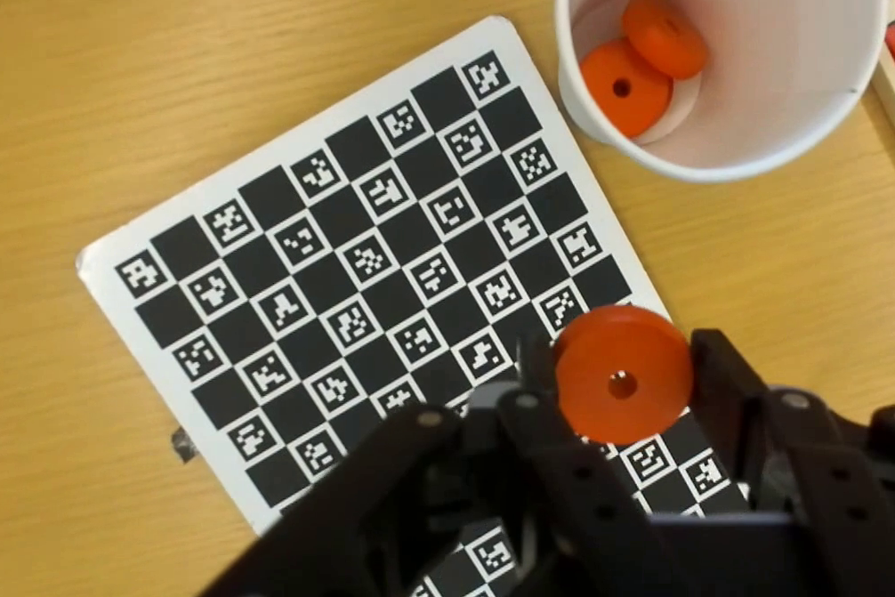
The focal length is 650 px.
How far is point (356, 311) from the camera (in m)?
0.27
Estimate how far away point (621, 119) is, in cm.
24.9
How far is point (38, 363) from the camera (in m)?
0.28
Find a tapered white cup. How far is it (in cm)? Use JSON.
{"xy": [773, 68], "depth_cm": 21.2}
